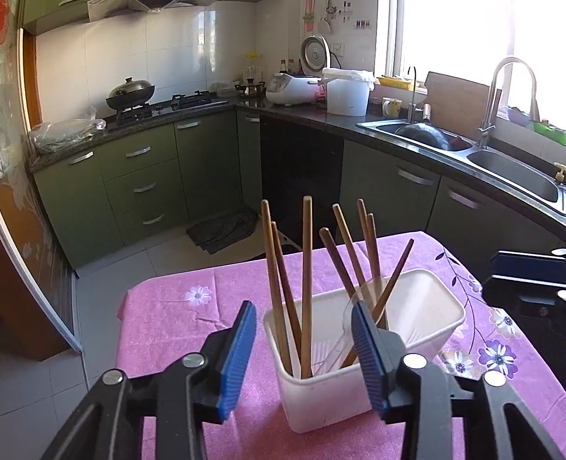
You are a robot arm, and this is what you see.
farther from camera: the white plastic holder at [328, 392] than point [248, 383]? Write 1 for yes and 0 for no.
0

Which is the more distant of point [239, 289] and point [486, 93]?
Point [486, 93]

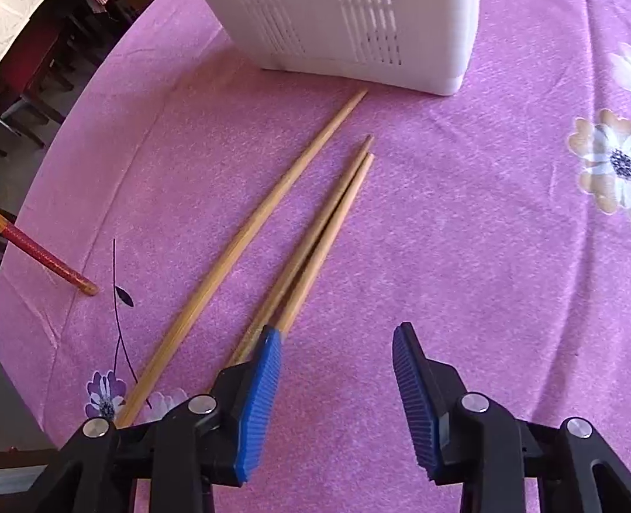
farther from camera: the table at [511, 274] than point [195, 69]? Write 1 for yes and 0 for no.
0

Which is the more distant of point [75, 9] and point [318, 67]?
Point [75, 9]

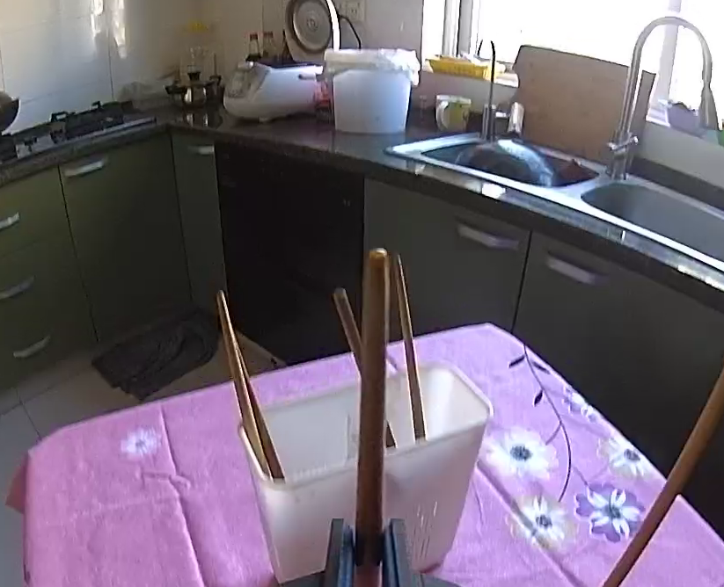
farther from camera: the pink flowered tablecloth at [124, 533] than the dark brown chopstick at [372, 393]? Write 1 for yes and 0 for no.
1

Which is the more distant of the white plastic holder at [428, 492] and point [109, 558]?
Point [109, 558]

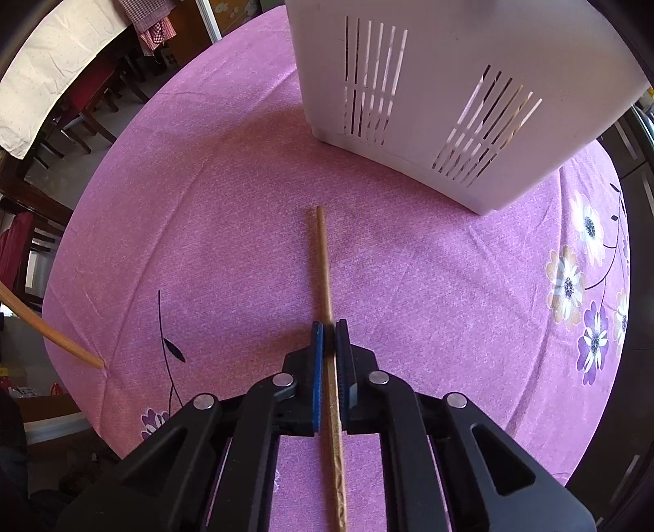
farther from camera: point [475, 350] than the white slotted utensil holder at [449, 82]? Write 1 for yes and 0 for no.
1

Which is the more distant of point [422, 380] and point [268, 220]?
Point [268, 220]

